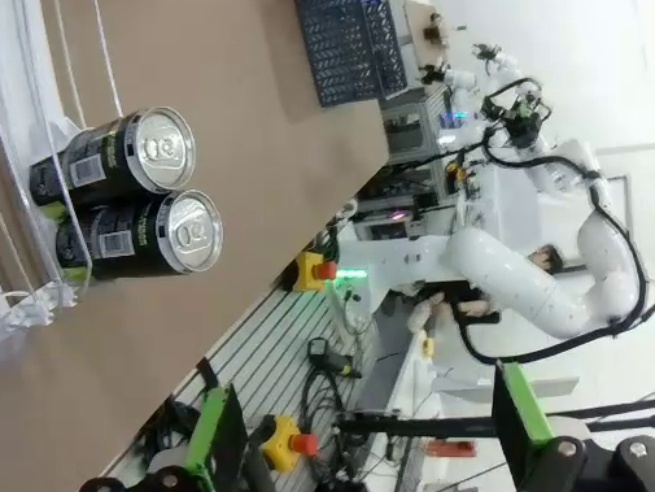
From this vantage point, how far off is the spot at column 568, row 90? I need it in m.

about 3.680 m

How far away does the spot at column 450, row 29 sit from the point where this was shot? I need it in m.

about 3.903 m

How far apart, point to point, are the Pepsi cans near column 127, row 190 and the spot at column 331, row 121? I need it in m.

about 0.669 m

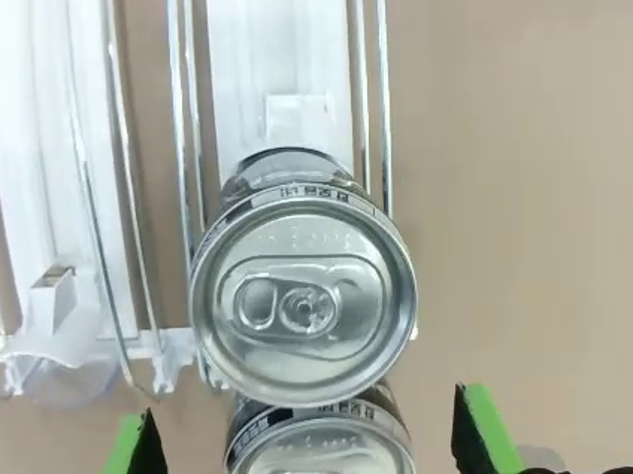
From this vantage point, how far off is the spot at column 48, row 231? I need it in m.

about 0.256 m

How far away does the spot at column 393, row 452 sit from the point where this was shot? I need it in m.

about 0.140 m

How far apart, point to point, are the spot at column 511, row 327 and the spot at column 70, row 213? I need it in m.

about 0.252 m

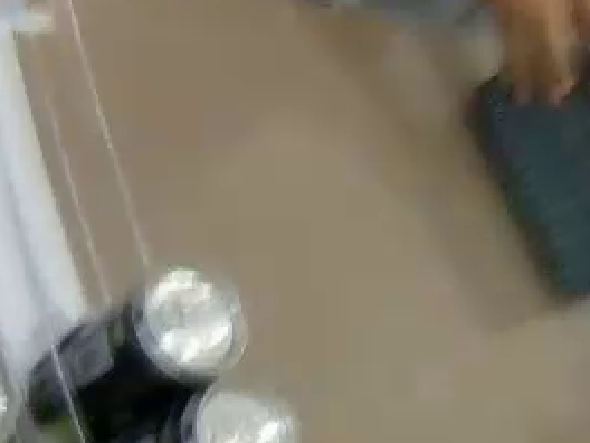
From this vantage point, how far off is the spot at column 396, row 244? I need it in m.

about 0.738 m

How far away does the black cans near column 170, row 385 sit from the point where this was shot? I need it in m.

about 0.351 m

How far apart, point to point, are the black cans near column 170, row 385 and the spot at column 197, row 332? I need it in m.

about 0.027 m

